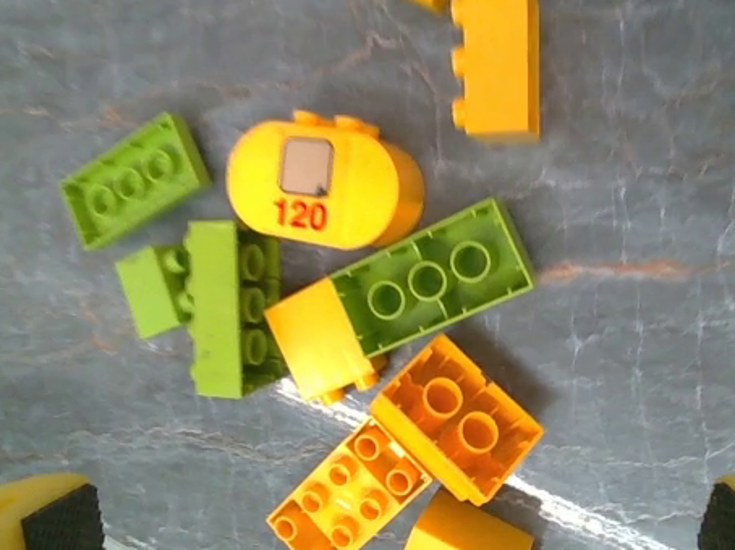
**To put a marker next to the long orange plastic brick at (444, 411) on the side farthest from the lime green plastic studded brick at (141, 177), should it go on the right or left of the long orange plastic brick at (444, 411) in the photo?**
right

**If a gripper meant to grasp the rightmost of the lime green plastic studded brick at (141, 177) or the long orange plastic brick at (444, 411) in the image slipped onto the other one, which did it end up grasping?**
the lime green plastic studded brick

**Reading the image line by line, starting at the top like a page of text, which of the lime green plastic studded brick at (141, 177) or the long orange plastic brick at (444, 411) comes later?**
the long orange plastic brick

